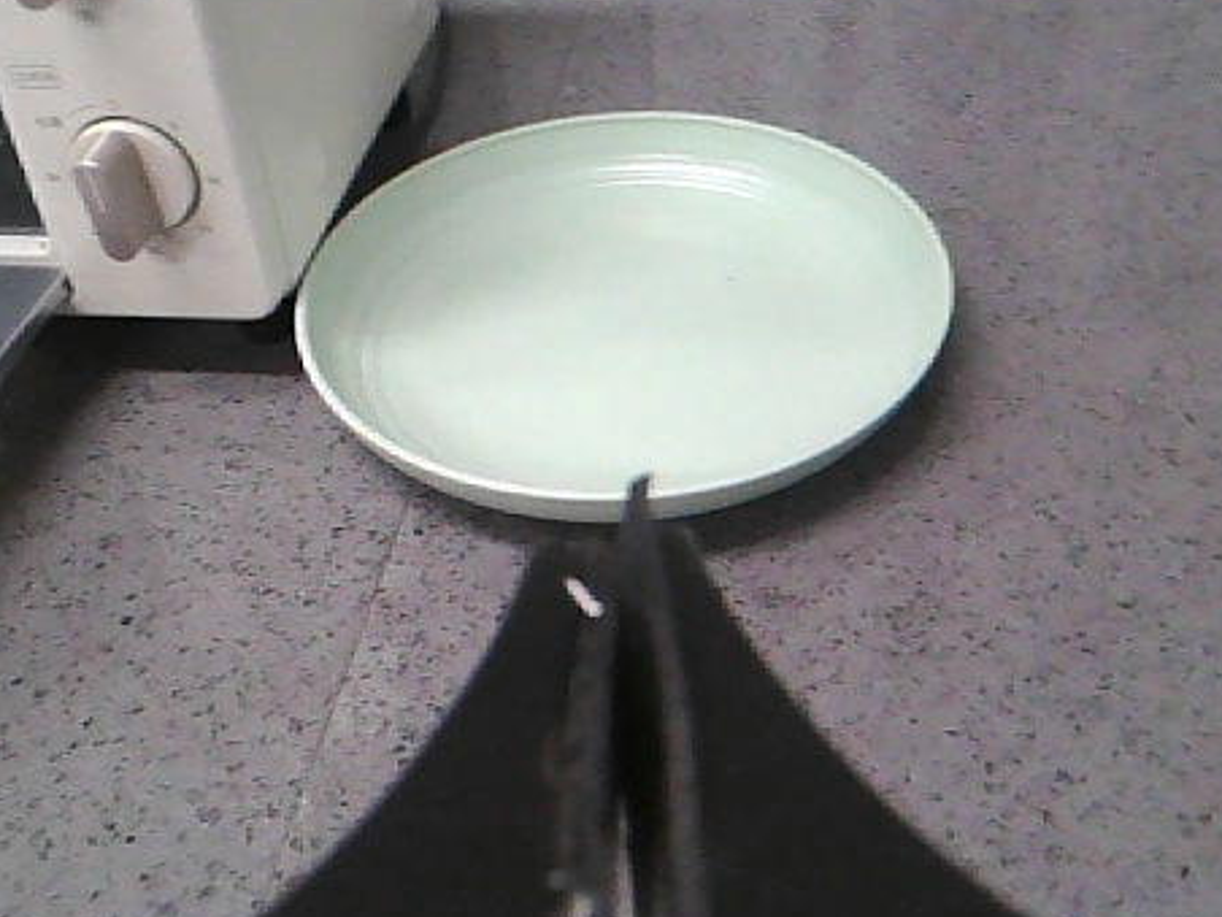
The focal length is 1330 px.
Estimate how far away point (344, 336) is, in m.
0.404
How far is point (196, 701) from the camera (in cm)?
31.9
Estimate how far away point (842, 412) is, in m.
0.366
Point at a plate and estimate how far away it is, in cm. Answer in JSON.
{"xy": [582, 304], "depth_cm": 43.0}
